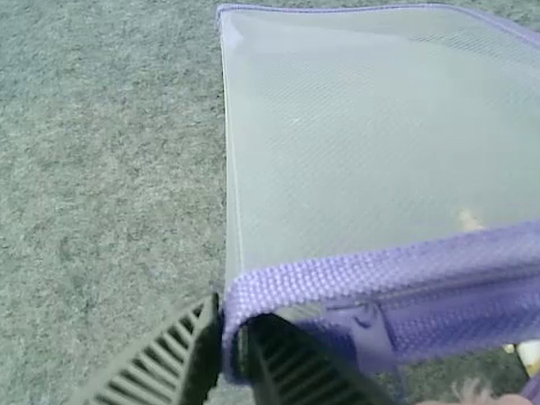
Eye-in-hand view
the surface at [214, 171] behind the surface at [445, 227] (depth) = 6.2 cm
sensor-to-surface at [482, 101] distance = 23.2 cm
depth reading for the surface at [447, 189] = 20.2 cm
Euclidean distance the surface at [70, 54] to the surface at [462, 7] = 23.1 cm
